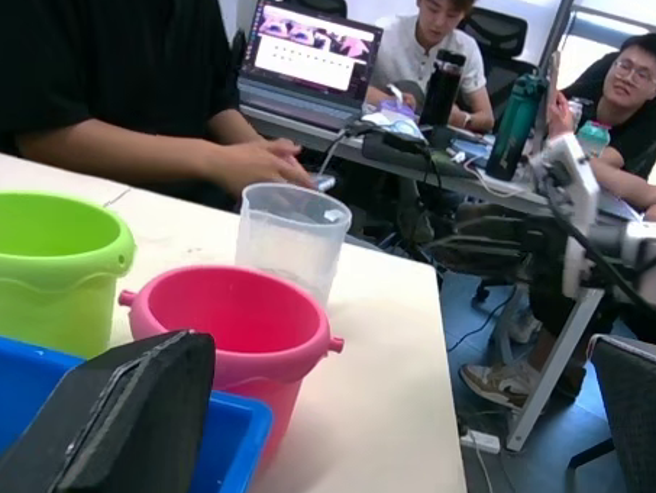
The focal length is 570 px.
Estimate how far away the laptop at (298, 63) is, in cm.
147.5
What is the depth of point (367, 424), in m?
0.437
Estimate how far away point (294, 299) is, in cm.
40.2
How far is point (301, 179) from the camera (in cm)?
88.2
